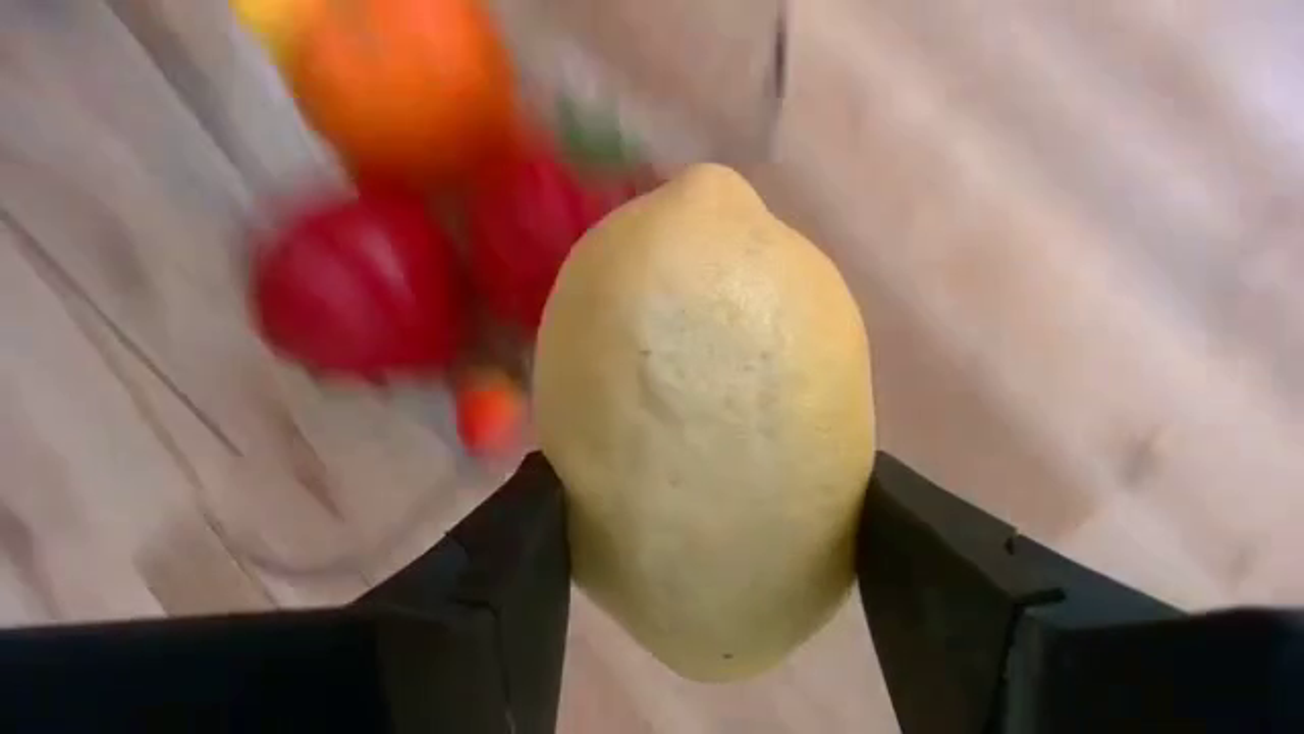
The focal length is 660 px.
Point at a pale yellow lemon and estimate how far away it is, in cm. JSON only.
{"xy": [701, 416], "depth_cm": 8.4}
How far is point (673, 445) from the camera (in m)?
0.09
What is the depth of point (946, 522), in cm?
7.9
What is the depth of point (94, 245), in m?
0.28
